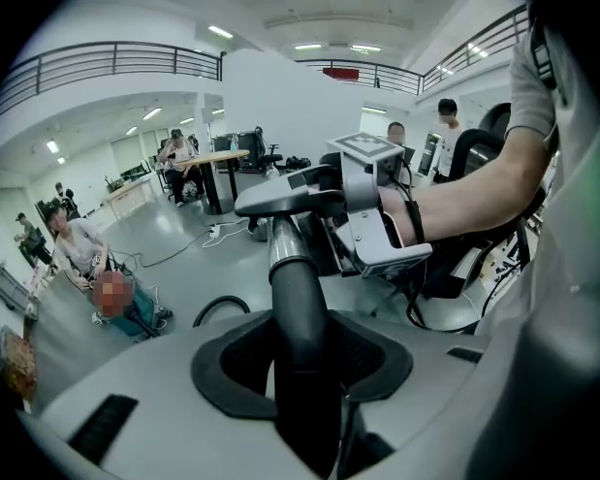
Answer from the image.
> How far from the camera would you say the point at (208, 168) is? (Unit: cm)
Roughly 149.1 cm.
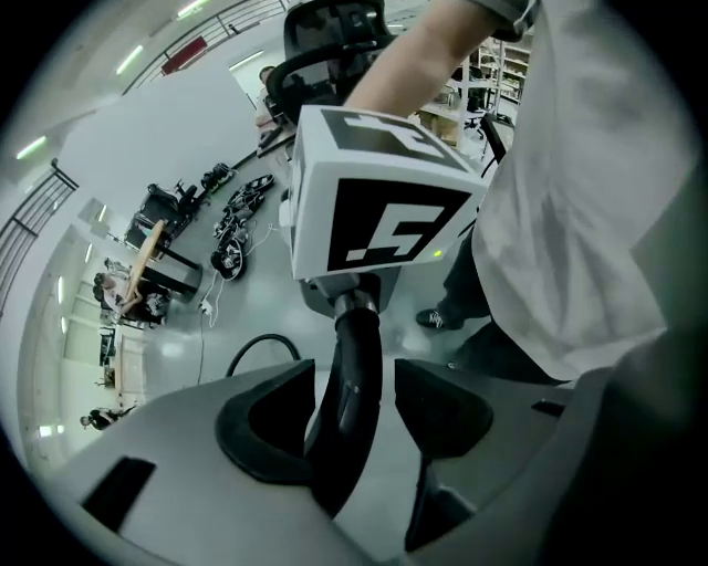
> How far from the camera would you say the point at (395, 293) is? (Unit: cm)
Roughly 103.1 cm.
